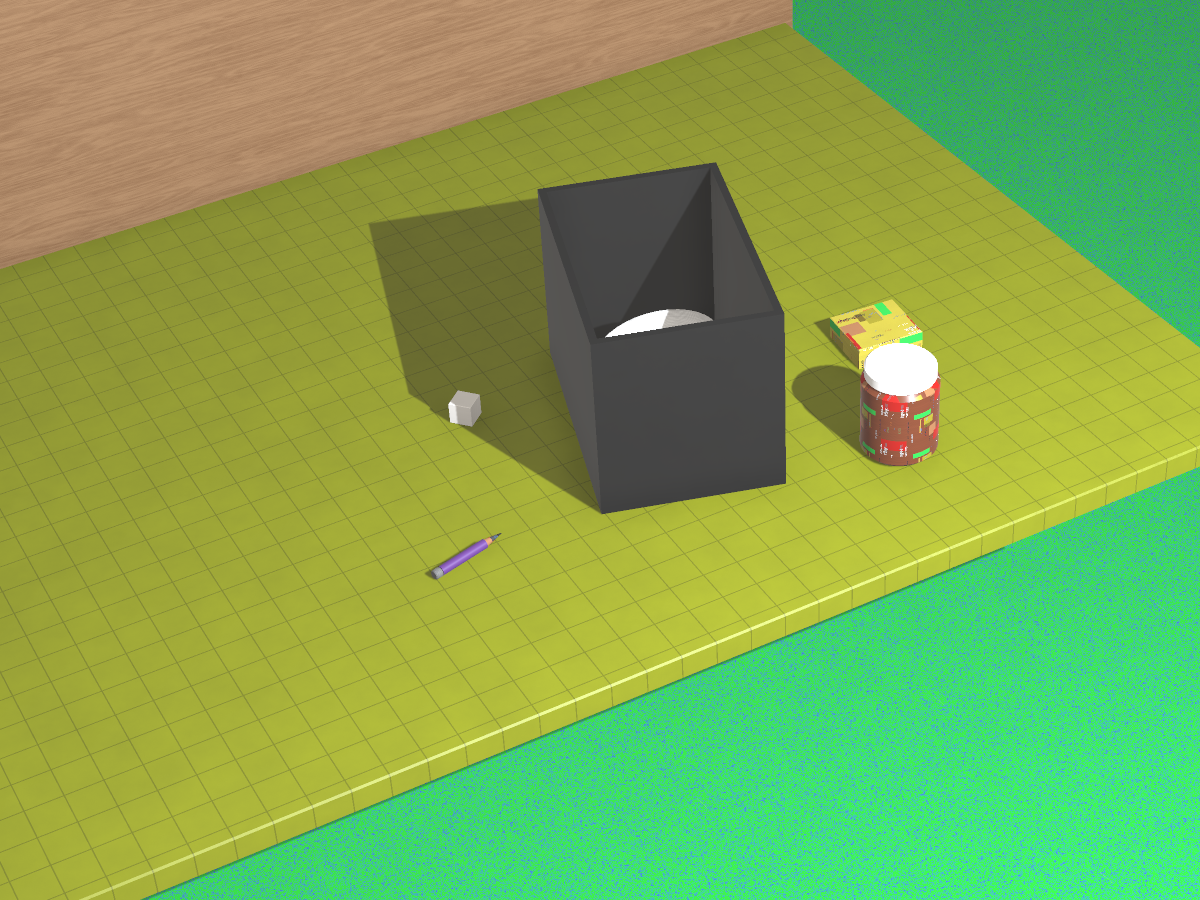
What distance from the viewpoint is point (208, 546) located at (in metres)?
2.696

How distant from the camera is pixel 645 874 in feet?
10.966

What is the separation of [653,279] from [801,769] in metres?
0.880

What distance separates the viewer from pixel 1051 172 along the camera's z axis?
461.9 centimetres

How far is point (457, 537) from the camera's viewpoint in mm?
2686

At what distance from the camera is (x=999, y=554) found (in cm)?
380.4

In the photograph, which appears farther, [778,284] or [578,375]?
[778,284]

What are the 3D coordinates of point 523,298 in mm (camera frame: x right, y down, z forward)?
(-90, -178, 3025)

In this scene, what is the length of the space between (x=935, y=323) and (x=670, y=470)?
0.436 m

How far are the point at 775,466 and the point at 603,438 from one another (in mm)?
196

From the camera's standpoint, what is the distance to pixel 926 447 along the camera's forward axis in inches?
107.46

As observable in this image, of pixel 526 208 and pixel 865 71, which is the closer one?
pixel 526 208

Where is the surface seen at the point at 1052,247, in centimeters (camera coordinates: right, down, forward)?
(53.7, -24.0, 305.2)

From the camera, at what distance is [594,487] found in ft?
8.946

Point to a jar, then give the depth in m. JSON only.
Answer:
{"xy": [899, 404], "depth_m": 2.683}

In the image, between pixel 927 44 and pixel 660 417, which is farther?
pixel 927 44

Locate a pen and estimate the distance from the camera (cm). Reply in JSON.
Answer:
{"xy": [462, 557], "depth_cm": 264.6}

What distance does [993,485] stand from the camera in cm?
270.8

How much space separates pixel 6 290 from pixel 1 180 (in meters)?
0.132
